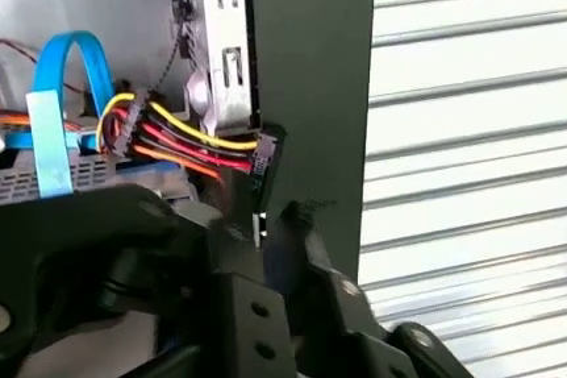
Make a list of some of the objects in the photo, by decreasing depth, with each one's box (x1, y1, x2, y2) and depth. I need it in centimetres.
- black cable: [101, 113, 117, 151], 20.4 cm
- multicolored power cable: [96, 94, 257, 179], 16.9 cm

